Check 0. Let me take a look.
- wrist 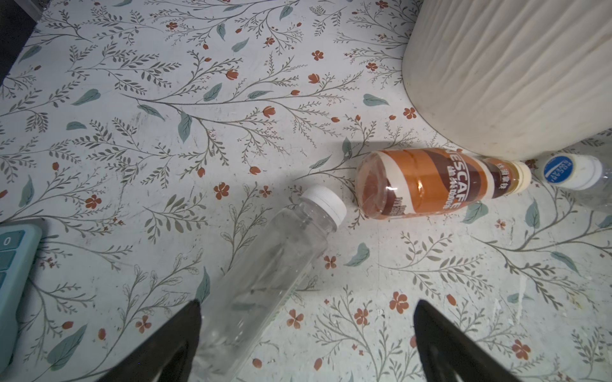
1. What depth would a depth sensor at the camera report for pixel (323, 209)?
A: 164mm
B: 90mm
A
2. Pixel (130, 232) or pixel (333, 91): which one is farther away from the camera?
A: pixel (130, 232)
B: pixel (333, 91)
B
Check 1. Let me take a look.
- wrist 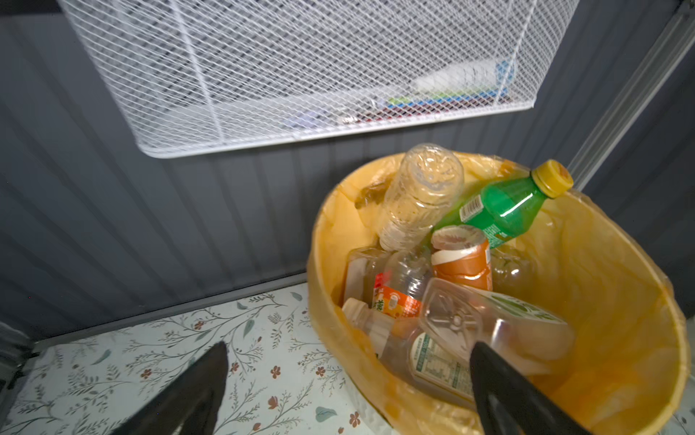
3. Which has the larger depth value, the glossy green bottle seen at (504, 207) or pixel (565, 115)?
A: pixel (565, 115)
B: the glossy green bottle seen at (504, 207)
A
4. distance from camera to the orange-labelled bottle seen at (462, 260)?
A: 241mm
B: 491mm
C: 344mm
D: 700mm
A
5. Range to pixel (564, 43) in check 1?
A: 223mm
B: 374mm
B
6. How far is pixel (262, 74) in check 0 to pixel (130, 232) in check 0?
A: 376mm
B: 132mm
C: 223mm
C
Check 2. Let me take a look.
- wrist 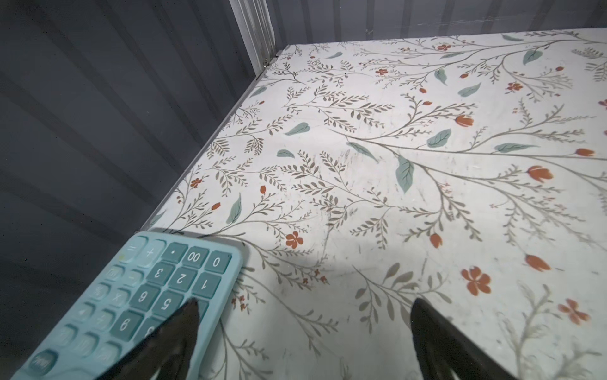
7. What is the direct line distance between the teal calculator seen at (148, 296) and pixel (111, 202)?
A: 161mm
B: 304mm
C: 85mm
A
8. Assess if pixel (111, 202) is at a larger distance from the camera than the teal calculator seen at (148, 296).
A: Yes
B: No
A
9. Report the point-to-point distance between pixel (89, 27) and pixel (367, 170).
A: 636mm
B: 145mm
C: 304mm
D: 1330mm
C
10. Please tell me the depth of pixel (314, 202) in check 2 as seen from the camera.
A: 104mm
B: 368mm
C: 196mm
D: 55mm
C
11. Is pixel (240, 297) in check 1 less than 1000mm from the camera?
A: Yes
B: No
A
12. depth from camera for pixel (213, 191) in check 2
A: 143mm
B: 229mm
B
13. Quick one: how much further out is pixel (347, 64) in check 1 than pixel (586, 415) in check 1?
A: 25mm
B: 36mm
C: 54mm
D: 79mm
D
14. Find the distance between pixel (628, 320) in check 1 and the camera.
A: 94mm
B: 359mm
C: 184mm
C
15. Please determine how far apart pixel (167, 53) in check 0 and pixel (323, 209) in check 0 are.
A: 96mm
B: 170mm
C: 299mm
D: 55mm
C
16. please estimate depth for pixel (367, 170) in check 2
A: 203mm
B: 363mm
A
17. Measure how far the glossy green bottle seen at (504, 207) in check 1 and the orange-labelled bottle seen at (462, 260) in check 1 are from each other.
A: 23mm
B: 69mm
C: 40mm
B
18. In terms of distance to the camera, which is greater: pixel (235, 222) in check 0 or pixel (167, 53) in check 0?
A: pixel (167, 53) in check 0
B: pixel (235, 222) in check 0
A
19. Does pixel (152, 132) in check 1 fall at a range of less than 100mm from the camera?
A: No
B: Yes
A
